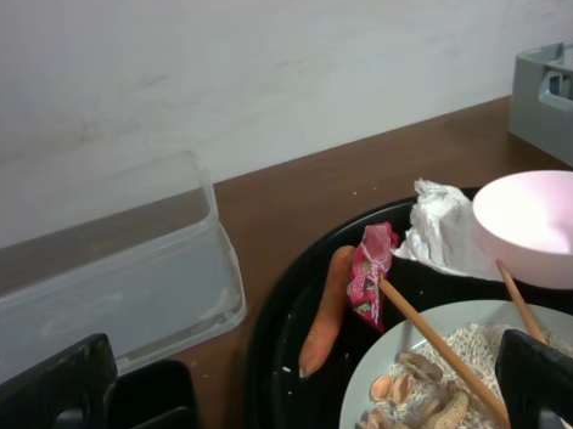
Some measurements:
nearest to cam (the spot at pixel (101, 249)|the spot at pixel (462, 306)): The spot at pixel (462, 306)
the sausage at pixel (326, 312) camera distance: 308 millimeters
lens-to-spot at pixel (303, 394) distance: 273 millimeters
camera distance difference the spot at pixel (163, 35) vs the spot at pixel (562, 179): 194 millimeters
distance camera to the spot at pixel (286, 399): 273 millimeters
distance from camera to the spot at pixel (428, 77): 623 millimeters
range the spot at pixel (163, 35) to the sausage at pixel (326, 312): 427 millimeters
